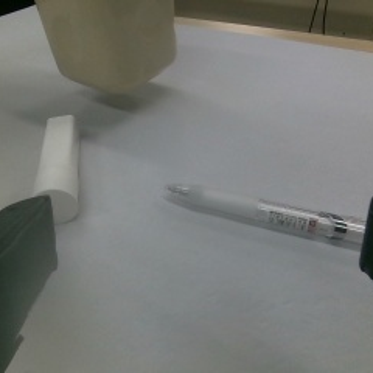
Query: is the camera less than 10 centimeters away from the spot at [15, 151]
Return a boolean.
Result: false
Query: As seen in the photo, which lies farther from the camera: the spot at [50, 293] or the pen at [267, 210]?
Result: I'd go with the pen at [267, 210].
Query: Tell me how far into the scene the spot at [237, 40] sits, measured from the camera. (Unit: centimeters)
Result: 39.0 centimeters or so.
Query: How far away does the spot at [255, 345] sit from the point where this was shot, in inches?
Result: Estimated at 5.2 inches.
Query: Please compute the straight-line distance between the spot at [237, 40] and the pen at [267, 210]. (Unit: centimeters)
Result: Around 27.9 centimeters, point to point.
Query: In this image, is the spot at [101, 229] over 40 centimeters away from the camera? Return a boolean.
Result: false
